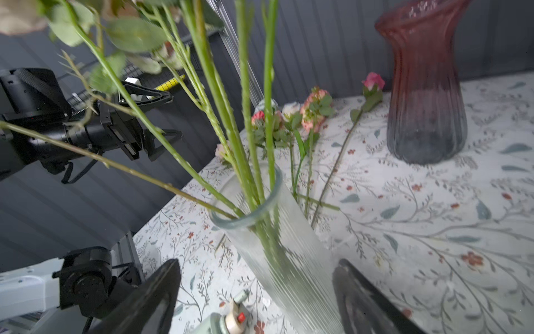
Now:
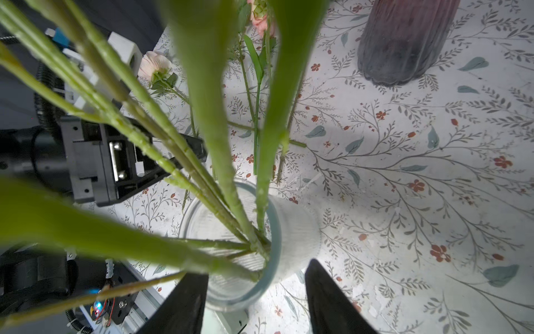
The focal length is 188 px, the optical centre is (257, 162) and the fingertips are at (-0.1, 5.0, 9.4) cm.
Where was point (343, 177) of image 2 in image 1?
[378, 241]
